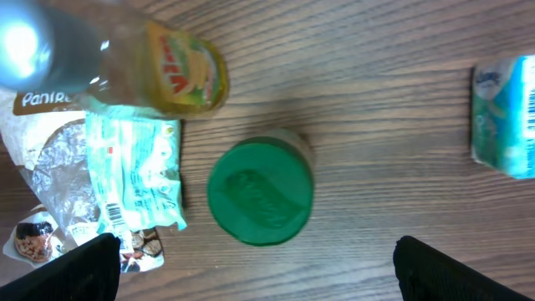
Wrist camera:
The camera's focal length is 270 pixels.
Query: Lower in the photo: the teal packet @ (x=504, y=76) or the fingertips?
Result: the fingertips
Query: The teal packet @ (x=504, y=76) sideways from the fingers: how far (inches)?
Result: right 5.8in
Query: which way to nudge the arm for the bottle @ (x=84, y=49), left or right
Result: left
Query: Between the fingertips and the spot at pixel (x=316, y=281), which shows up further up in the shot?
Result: the fingertips
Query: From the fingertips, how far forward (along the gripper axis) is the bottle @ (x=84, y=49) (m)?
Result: 0.031m
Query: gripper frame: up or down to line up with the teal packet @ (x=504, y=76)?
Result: up
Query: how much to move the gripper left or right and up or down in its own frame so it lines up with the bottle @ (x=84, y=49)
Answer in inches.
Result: left 2.6in, then up 2.5in
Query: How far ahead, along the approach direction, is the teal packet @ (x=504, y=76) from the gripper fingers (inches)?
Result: 3.9in
